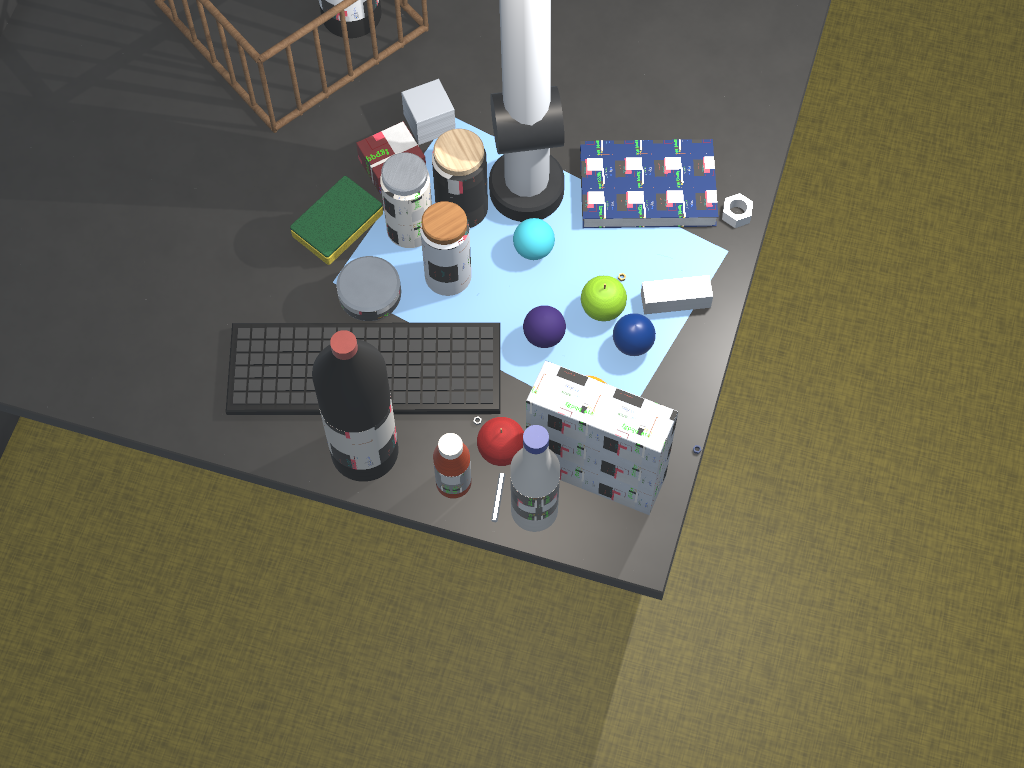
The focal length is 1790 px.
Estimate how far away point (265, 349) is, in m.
2.372
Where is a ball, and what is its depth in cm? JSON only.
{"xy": [634, 334], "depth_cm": 233.8}
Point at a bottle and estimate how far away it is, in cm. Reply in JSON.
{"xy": [535, 482], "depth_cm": 214.3}
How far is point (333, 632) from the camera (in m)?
2.892
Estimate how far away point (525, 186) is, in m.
2.427
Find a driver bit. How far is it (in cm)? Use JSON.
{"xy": [498, 497], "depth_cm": 229.1}
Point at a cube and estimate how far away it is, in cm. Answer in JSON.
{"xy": [428, 111], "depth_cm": 248.6}
